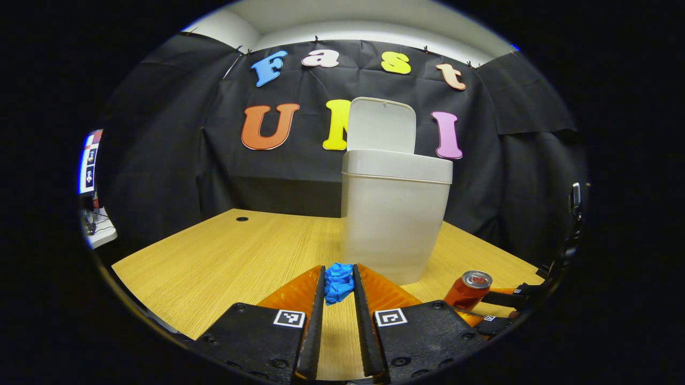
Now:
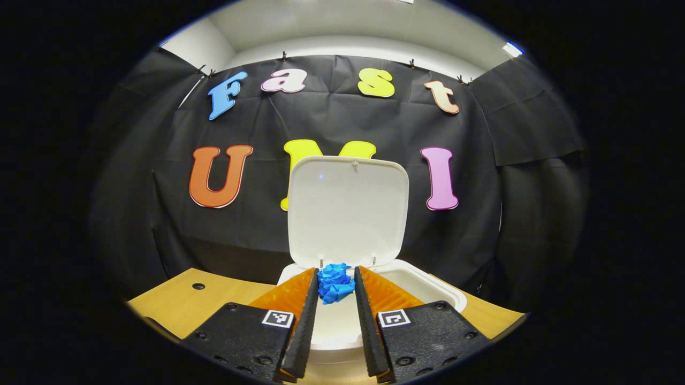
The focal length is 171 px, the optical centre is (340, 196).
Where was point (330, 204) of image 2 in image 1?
[370, 125]
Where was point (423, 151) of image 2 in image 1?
[433, 113]
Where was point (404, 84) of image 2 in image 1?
[419, 65]
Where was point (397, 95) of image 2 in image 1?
[413, 73]
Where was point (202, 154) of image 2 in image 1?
[253, 111]
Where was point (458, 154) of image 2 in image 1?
[463, 119]
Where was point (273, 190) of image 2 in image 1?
[317, 134]
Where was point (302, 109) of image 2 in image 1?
[338, 79]
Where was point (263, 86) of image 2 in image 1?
[304, 62]
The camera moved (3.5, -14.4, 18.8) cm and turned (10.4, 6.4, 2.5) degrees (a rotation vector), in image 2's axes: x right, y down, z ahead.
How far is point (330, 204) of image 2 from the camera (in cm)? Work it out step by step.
Same point in image 1: (370, 125)
Lens distortion: too large to triangulate
Estimated depth ~ 24.1 cm
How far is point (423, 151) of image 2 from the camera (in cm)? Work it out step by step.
Same point in image 1: (433, 113)
Lens distortion: too large to triangulate
Estimated depth ~ 61.6 cm
